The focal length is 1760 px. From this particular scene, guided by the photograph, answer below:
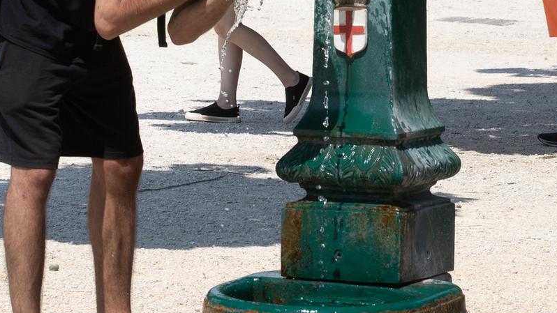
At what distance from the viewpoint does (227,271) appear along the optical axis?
20.1 feet

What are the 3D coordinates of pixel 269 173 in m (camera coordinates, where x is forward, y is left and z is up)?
(7.88, 0.04, -0.07)

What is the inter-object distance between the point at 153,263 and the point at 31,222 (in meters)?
1.80

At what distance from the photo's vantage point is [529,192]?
754cm

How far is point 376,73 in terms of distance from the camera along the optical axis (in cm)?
447

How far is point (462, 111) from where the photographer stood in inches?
380

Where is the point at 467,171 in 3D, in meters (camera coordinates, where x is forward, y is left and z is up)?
(8.02, -0.86, -0.07)

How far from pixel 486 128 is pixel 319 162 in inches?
186

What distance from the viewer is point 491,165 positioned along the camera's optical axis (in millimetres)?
8134

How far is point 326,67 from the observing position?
452 centimetres

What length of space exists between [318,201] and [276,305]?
33 cm

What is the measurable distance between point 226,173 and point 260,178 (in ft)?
0.61

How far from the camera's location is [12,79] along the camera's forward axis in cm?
446

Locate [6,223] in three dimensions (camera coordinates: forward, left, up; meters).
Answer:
(4.50, 0.69, -0.17)

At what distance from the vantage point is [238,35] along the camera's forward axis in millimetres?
8850

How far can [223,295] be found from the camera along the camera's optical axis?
452 centimetres

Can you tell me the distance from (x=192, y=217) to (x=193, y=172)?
3.04 ft
